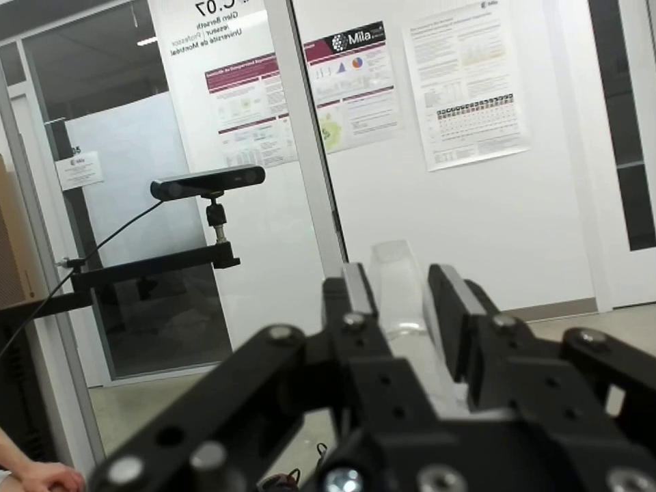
How far back from the point at <406, 473> is the point at <521, 161> along the optical axis, in centimeters? Tell me briefly. By about 302 centimeters.
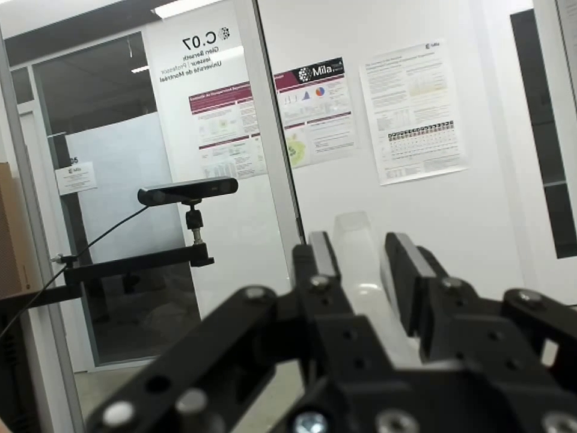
How far back from the point at <20, 285> is the point at <525, 47> along the optical axis, in centimeters? Tell me briefly. By about 99 centimeters.
